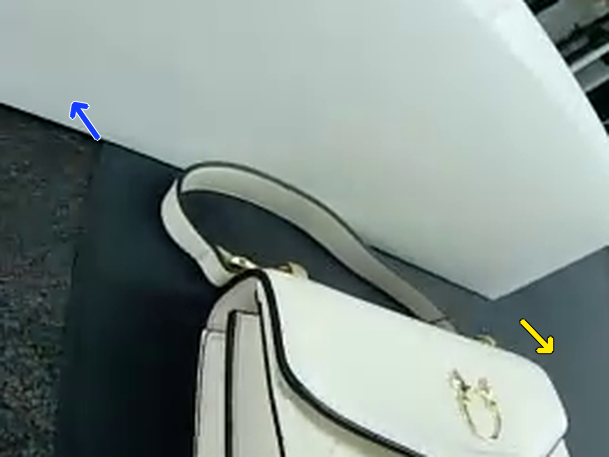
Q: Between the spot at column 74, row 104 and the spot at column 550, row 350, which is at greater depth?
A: The spot at column 550, row 350
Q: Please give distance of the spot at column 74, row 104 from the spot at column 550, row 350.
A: About 42.7cm
